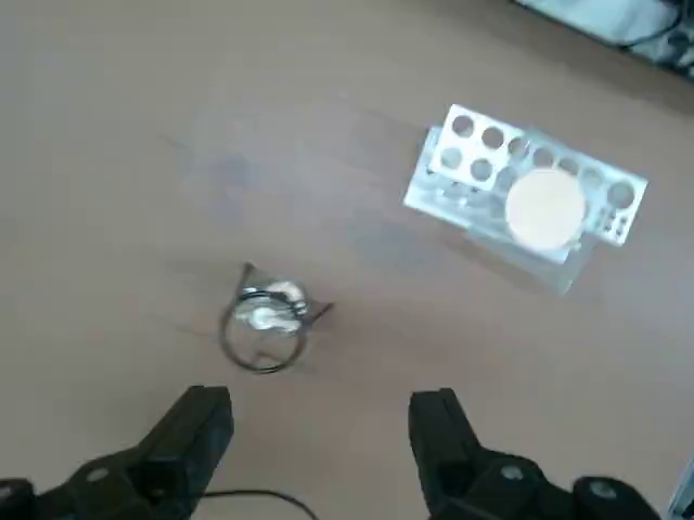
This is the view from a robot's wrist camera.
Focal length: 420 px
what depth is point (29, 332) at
51.1 centimeters.
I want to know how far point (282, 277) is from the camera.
52.0 centimeters.
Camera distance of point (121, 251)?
50.7 centimeters.
